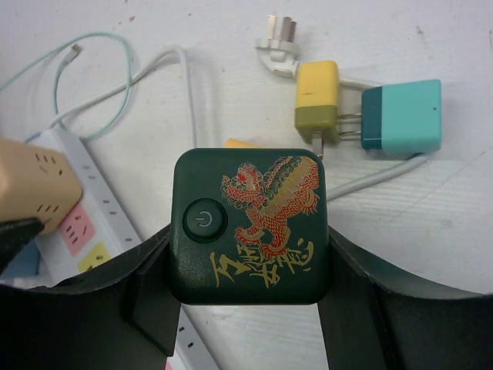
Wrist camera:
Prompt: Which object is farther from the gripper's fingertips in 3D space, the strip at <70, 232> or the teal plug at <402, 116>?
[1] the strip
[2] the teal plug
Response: 1

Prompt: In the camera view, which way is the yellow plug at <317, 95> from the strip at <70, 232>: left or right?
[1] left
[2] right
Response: 2

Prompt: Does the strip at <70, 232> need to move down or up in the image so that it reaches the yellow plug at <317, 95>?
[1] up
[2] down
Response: 1

